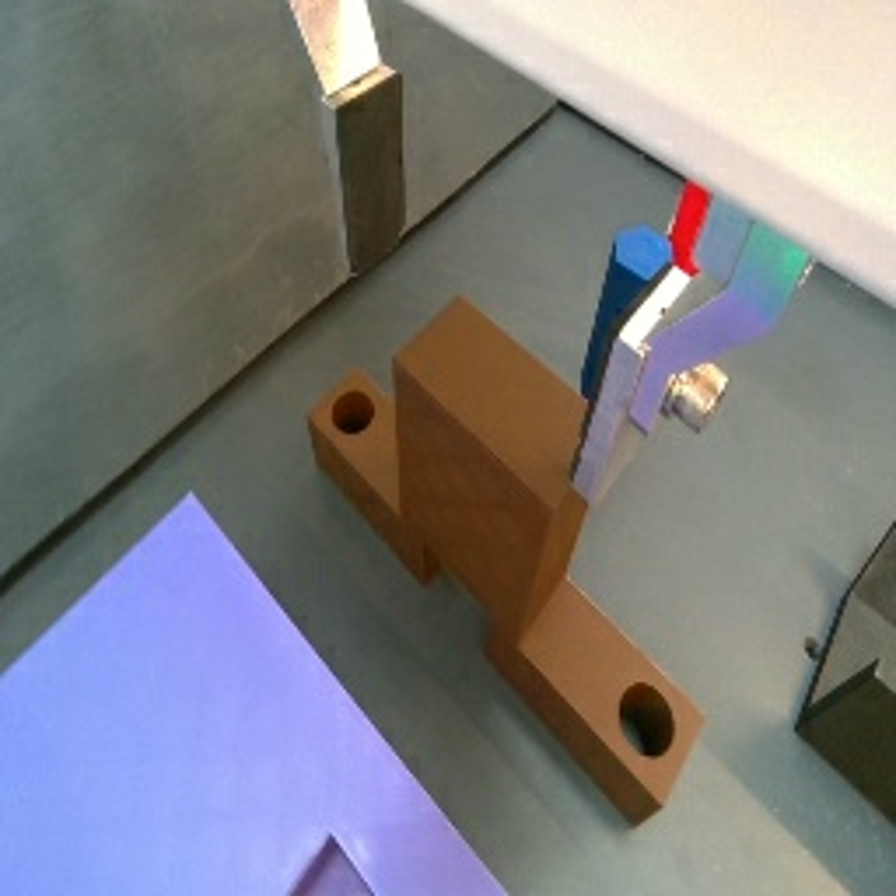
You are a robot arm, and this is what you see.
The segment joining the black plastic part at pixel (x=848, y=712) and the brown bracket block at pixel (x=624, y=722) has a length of 0.076 m.
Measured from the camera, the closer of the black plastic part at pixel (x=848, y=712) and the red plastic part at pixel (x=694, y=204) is the black plastic part.
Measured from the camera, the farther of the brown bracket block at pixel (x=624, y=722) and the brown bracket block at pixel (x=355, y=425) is the brown bracket block at pixel (x=355, y=425).
